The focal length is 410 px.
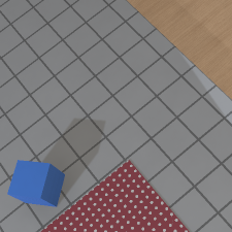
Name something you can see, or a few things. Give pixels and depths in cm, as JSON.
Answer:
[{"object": "block", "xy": [36, 182], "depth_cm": 53.1}]

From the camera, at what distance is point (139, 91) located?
602mm

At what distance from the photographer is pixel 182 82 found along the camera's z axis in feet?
1.927

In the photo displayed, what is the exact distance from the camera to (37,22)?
2.354ft

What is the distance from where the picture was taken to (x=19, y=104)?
654mm
